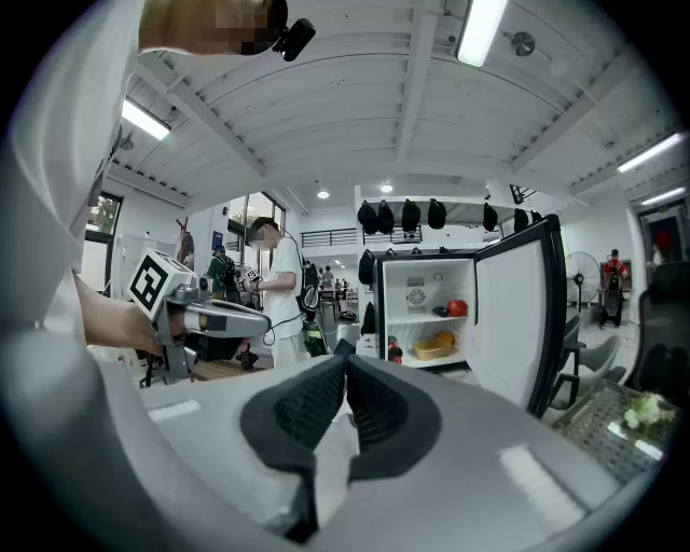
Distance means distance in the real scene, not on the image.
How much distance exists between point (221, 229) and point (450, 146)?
187.24 inches

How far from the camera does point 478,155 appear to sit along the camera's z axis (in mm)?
1691

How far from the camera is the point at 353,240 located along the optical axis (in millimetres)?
5945

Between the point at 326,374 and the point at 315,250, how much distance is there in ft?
20.50

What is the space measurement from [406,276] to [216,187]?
10.302 feet

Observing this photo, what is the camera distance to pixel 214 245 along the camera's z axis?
121.88 inches

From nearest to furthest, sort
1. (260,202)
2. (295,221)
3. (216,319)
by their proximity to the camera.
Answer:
(216,319) → (260,202) → (295,221)

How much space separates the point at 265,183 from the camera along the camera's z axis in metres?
2.15

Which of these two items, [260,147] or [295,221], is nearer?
[260,147]

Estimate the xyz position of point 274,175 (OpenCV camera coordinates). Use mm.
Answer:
(-1048, -1445, 2039)

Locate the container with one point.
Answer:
[435,348]

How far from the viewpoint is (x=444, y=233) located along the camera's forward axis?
1.79 m

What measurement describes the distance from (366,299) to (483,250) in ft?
2.98

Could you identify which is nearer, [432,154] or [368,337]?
[368,337]

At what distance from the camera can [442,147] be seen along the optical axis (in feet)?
5.54

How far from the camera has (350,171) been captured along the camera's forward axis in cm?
200.7

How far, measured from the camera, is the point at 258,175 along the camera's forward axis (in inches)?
77.81

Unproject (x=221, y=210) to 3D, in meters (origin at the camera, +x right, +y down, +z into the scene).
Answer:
(-3.029, -1.549, 3.232)
